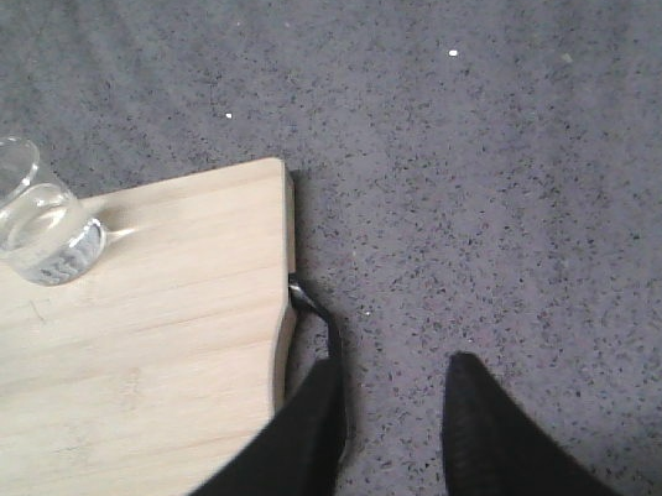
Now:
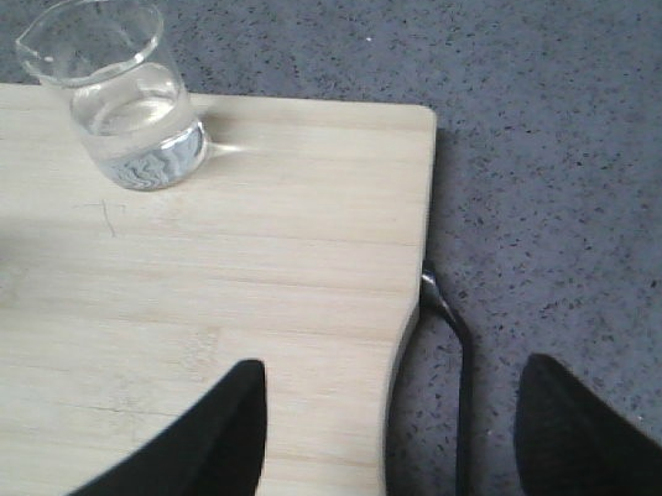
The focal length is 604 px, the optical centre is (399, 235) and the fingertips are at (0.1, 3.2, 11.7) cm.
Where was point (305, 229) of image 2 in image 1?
[193, 276]
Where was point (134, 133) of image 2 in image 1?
[39, 240]
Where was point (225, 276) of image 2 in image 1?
[137, 329]
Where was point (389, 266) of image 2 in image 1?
[260, 285]
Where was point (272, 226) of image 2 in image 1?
[167, 282]
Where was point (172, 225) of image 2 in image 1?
[89, 303]
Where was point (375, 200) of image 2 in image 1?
[244, 240]
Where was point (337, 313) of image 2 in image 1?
[226, 331]
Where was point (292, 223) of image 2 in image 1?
[182, 274]
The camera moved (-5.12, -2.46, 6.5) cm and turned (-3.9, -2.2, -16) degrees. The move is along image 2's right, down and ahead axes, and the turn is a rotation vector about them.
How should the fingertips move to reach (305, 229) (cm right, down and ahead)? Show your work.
Same point in image 1: (193, 276)
Lens distortion: small
Without the rotation = (193, 276) rotated by (3.9, 2.2, 16) degrees = (221, 181)
Parallax in x = 221 - 305 = -84 px
Pixels from centre = 221 - 399 = -178 px
Depth = (focal length * move right - pixels from centre * move ahead) / parallax = (604 * (-5.12) - (-178) * 6.5) / (-84) = (-3092.48 - (-1157)) / (-84) = -1935.48 / (-84) = 23.0 cm
Right of the camera = (x - centre x) * depth / focal length = (305 - 399) * 23.0 / 604 = -3.6 cm
Down from the camera = (y - centre y) * depth / focal length = (229 - 235) * 23.0 / 604 = -0.2 cm
Offset = (right, down, depth) - fingertips = (-3.6, -0.2, 23.0) - (0.1, 3.2, 11.7) = (-3.7, -3.4, 11.3) cm
Between the fingers? no
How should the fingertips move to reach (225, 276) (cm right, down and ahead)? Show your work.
Same point in image 1: (137, 329)
Lens distortion: small
Without the rotation = (137, 329) rotated by (3.9, 2.2, 16) degrees = (155, 216)
Parallax in x = 155 - 225 = -70 px
Pixels from centre = 155 - 399 = -244 px
Depth = (focal length * move right - pixels from centre * move ahead) / parallax = (604 * (-5.12) - (-244) * 6.5) / (-70) = (-3092.48 - (-1586)) / (-70) = -1506.48 / (-70) = 21.5 cm
Right of the camera = (x - centre x) * depth / focal length = (225 - 399) * 21.5 / 604 = -6.2 cm
Down from the camera = (y - centre y) * depth / focal length = (276 - 235) * 21.5 / 604 = 1.5 cm
Offset = (right, down, depth) - fingertips = (-6.2, 1.5, 21.5) - (0.1, 3.2, 11.7) = (-6.3, -1.7, 9.8) cm
Between the fingers? no
